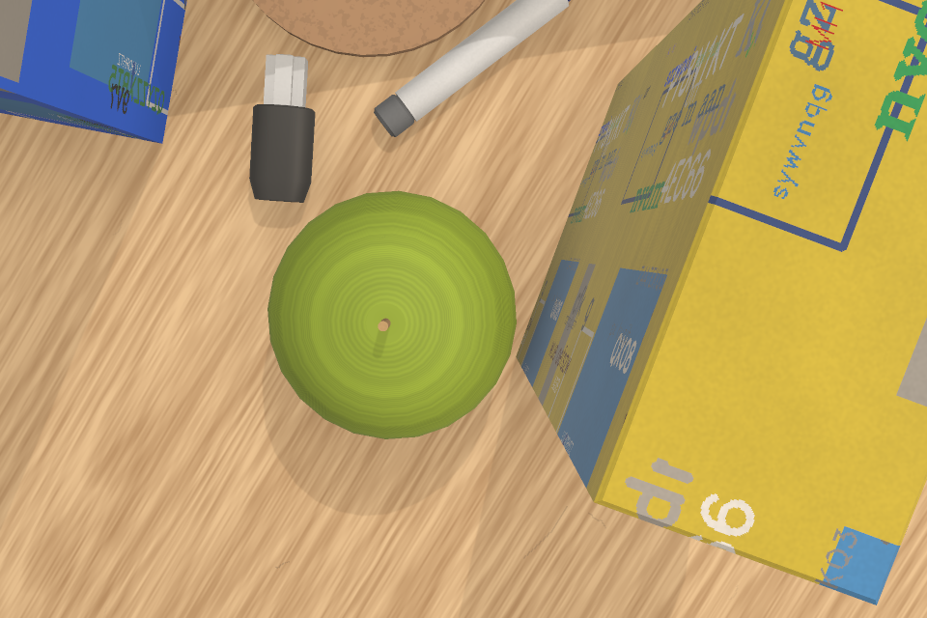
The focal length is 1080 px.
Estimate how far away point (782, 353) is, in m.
0.144
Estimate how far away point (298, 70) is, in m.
0.320
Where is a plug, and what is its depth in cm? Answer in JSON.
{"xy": [282, 133], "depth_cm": 31.7}
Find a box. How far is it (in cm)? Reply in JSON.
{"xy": [753, 289], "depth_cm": 14.4}
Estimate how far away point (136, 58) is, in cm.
29.1
